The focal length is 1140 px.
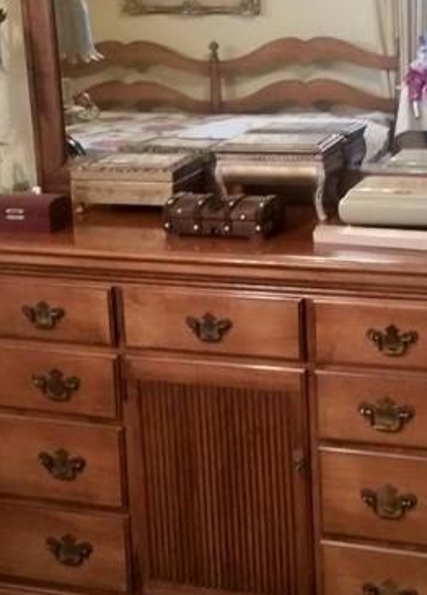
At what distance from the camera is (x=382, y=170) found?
2344 millimetres

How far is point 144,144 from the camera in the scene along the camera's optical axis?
2583mm

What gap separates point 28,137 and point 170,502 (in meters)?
1.01

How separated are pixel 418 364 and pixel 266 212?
16.6 inches

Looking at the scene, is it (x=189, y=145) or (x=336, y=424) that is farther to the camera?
(x=189, y=145)

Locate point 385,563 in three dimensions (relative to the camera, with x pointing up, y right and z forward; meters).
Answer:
(-0.50, 0.33, 2.18)

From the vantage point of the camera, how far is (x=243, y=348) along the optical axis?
217 centimetres

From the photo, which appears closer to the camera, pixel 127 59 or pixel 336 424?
pixel 336 424

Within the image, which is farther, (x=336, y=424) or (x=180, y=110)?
(x=180, y=110)

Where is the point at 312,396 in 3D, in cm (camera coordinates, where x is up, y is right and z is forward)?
(-19, 18, 215)

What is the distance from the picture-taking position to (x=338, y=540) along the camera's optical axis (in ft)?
7.25

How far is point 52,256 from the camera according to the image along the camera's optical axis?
2.26m

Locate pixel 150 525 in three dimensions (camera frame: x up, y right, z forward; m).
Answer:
(-0.46, -0.13, 2.36)

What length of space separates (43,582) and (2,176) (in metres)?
0.99

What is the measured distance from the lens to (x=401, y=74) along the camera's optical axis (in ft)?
7.73

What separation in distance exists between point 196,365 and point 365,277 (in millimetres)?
394

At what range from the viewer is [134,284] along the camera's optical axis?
2.22m

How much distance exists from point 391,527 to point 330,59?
0.97 metres

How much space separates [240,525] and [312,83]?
0.93m

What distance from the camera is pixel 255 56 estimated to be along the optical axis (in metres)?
2.46

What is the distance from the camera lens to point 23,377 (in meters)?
2.37
